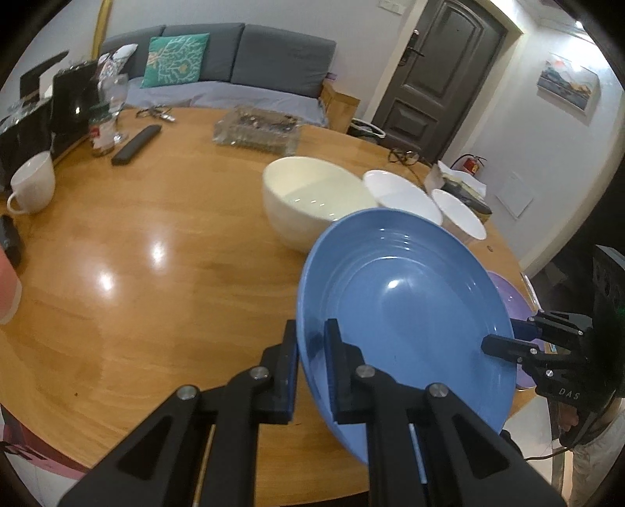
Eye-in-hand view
Could you work out the distance between the wooden table located at x=156, y=249 and the cream bowl located at x=312, y=199? Give it in centimetres.
roughly 19 centimetres
Which one is more in the foreground, the purple plate located at x=508, y=293 or the blue plate located at x=406, y=304?
It looks like the blue plate is nearer.
How far into the scene is the wooden table located at x=156, y=249, counting from the camera? Give it in centimetres.
Depth: 20 centimetres.
Of the two, the cream bowl located at x=312, y=199 and the point at x=315, y=338, which one is farther back?
Farther: the cream bowl located at x=312, y=199
Is the point at x=213, y=118 nearer the camera than the point at x=453, y=280, or is it the reverse?
That's the point at x=453, y=280.
